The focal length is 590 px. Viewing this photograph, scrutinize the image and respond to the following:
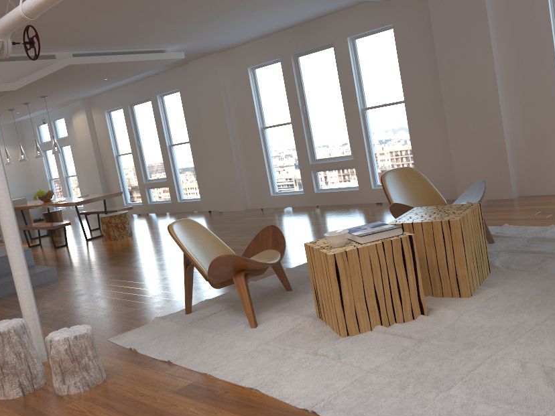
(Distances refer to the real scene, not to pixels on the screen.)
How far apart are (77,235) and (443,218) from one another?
8665mm

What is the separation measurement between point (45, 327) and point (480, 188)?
3.84 m

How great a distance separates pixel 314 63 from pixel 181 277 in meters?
4.25

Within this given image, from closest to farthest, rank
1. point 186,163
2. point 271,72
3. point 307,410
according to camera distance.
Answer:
point 307,410 → point 271,72 → point 186,163

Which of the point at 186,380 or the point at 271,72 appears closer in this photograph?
the point at 186,380

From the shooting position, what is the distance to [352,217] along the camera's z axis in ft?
25.0

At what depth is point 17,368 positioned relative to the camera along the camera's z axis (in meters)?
3.54

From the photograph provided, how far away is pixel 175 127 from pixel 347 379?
9.18 meters

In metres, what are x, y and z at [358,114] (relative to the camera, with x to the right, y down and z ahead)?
(1.14, -1.30, 8.29)

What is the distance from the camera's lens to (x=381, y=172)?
328 inches

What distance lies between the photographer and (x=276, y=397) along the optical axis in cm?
292

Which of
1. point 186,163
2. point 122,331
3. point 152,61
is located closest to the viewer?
point 122,331

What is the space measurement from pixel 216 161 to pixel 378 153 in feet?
10.8

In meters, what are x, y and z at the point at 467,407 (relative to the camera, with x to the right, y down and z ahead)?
(0.79, 0.83, 2.50)

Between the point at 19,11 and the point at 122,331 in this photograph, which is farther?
the point at 122,331

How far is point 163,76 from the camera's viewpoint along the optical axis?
1122 centimetres

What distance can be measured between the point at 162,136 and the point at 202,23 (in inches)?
187

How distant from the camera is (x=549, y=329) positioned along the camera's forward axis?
3.11m

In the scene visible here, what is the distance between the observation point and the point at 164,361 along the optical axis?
370 cm

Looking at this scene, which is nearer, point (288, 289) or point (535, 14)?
point (288, 289)

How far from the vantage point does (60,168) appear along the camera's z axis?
15052 millimetres

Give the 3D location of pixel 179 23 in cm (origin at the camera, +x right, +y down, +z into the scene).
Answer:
(-116, -218, 698)

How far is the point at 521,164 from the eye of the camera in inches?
270
